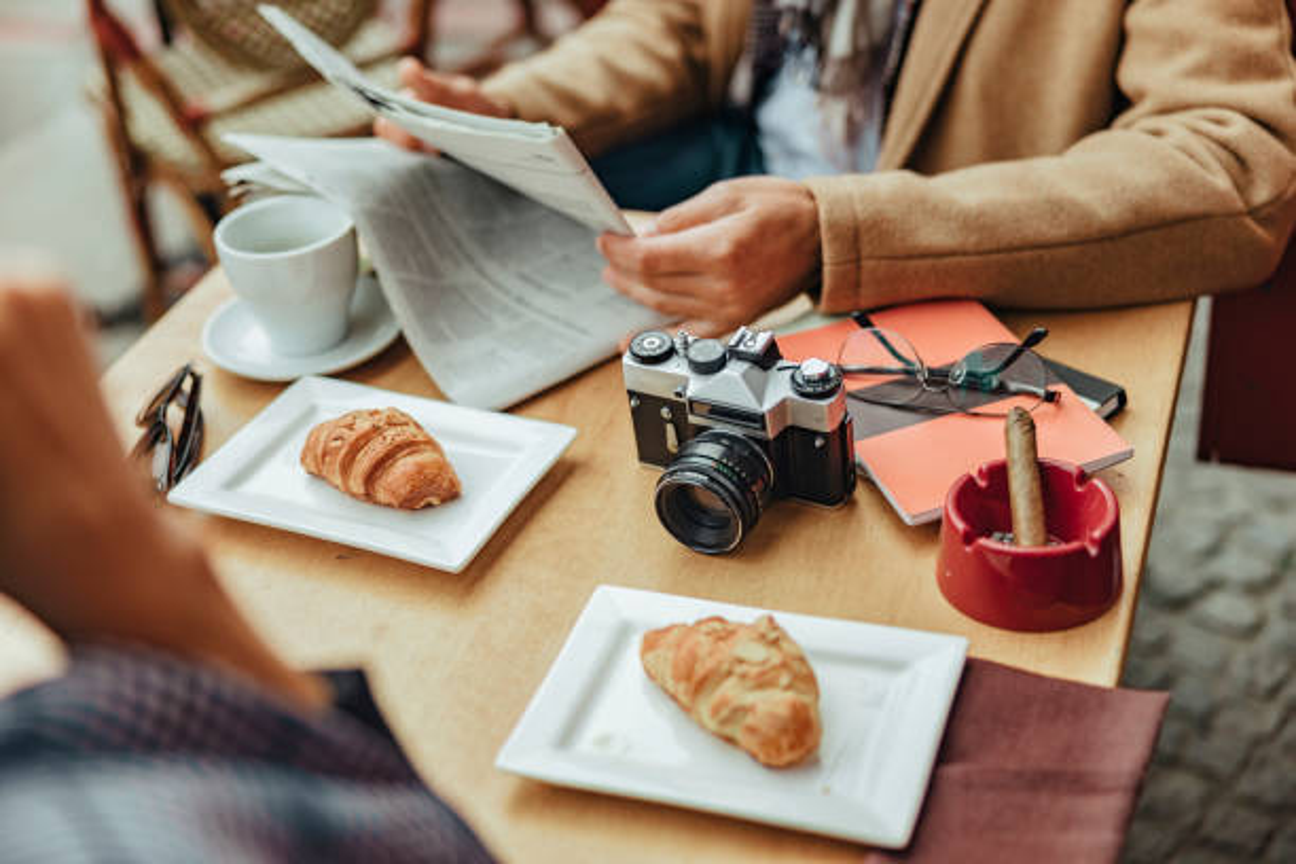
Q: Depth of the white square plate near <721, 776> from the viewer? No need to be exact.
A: It's about 0.83 metres away.
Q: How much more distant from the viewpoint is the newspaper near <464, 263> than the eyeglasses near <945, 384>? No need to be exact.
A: 0.16 metres behind.
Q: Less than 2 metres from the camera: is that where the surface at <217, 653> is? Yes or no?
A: Yes.
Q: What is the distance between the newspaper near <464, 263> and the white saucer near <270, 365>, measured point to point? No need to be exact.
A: It's about 0.15 metres.
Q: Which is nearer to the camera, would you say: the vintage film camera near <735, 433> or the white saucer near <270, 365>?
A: Looks like the vintage film camera.
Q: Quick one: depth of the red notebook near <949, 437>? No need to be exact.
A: 1.00 metres or so.
